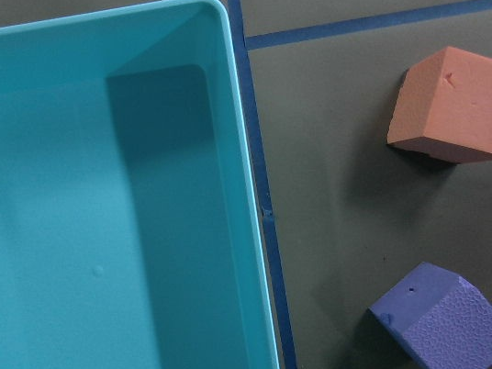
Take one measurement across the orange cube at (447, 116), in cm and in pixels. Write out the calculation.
Actual span ≈ 7.7 cm
Opposite edges: (436, 157), (465, 50)
Span in pixels = √((465 − 436)² + (157 − 50)²) = 111 px
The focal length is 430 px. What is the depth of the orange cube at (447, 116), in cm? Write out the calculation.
Depth = focal length × actual span / span in pixels = 430 × 7.7 / 111 = 29.8 cm
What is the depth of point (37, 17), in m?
0.332
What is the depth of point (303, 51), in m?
0.335
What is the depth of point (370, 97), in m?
0.337
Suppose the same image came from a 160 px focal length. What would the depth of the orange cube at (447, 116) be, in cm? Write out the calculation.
Depth = focal length × actual span / span in pixels = 160 × 7.7 / 111 = 11.1 cm
